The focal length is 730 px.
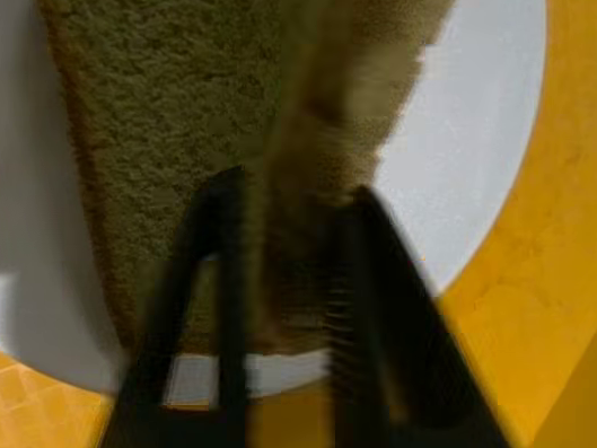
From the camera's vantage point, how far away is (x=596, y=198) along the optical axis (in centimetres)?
26.5

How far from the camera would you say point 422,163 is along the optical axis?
21.4 centimetres

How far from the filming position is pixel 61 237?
18.0cm

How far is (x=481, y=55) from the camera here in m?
0.213

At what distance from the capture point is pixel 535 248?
261mm

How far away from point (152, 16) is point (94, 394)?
0.115 metres

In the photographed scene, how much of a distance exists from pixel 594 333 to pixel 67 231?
7.74 inches

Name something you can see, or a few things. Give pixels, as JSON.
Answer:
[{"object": "bread", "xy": [209, 111]}]

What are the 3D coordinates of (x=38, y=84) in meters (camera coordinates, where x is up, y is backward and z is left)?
(0.035, -0.173, 0.064)

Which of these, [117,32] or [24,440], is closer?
[117,32]

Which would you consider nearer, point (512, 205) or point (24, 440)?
point (24, 440)

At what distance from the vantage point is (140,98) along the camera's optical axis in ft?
0.482

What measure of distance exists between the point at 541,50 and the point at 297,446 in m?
0.139

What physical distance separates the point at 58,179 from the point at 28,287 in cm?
2.8

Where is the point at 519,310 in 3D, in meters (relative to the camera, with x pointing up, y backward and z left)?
(-0.031, -0.264, -0.076)

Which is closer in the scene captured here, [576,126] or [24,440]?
[24,440]

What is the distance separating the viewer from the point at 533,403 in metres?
0.275

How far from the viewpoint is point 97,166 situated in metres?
0.151
